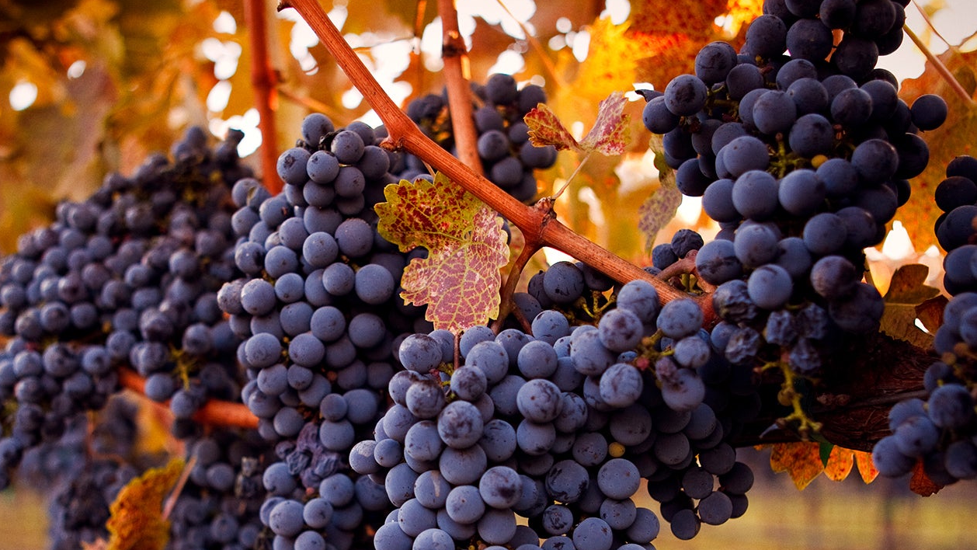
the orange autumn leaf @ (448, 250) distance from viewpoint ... 17.5 inches
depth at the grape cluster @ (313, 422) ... 19.2 inches
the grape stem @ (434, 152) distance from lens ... 17.5 inches
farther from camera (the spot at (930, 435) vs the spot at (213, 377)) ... the spot at (213, 377)
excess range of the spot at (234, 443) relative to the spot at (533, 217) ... 4.6 inches
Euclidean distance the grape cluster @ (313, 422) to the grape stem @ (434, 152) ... 4.3 inches
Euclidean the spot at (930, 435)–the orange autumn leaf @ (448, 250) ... 6.5 inches
